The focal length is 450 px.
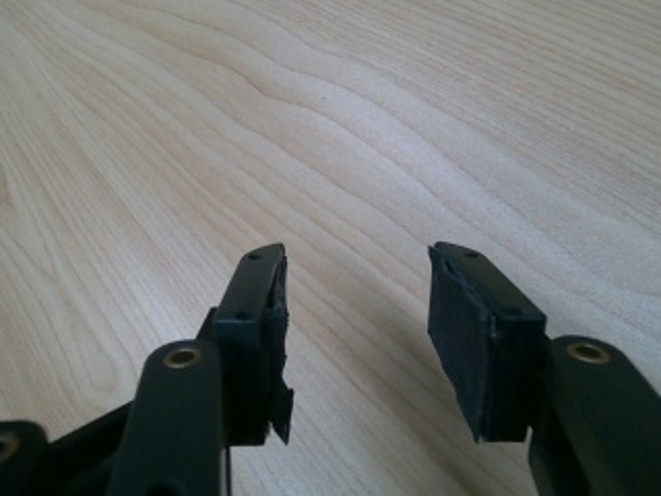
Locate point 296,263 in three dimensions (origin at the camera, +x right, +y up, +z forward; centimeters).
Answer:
(-1.1, -0.5, 14.7)

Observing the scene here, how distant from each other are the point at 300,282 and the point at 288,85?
82mm

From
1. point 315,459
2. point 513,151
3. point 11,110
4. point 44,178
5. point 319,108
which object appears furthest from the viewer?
point 11,110

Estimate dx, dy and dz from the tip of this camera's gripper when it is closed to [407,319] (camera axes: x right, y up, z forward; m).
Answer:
(0.016, -0.014, 0.020)

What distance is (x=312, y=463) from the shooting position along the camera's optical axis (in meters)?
0.123

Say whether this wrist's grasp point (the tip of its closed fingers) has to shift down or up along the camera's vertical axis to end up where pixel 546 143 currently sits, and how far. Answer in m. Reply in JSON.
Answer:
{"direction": "up", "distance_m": 0.039}

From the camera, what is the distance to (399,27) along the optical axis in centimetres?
17.4

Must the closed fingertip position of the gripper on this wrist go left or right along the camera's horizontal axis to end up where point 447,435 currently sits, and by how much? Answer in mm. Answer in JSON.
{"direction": "right", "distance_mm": 24}

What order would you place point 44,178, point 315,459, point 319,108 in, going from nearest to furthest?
point 315,459
point 319,108
point 44,178

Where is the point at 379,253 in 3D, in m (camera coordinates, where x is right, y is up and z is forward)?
(0.015, -0.002, 0.142)

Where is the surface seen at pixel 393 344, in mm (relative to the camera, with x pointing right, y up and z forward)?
(18, -28, 130)

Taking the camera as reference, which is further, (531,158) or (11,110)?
(11,110)

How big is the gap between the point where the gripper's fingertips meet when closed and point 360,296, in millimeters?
27

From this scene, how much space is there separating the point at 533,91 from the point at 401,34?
0.055 meters

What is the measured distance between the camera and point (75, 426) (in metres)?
0.143

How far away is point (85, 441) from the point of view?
0.061 meters

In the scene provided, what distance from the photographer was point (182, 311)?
0.150 metres

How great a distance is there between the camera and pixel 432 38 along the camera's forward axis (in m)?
0.168

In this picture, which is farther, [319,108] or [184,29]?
[184,29]

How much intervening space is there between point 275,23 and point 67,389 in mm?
163

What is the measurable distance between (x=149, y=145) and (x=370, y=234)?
0.334 ft

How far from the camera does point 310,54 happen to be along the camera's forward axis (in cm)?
17.9

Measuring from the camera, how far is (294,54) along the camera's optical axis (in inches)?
7.14

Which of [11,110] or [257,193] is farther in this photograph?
[11,110]

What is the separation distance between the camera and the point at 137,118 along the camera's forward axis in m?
0.189

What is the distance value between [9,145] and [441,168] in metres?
0.194

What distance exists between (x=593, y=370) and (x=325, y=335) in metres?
0.082
